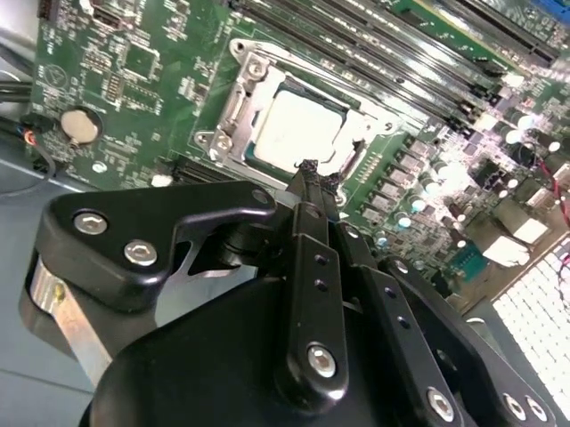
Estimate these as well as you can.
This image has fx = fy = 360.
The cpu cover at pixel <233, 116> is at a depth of 20 centimeters.
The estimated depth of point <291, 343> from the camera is 6 centimeters.
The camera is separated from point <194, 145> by 21 centimeters.
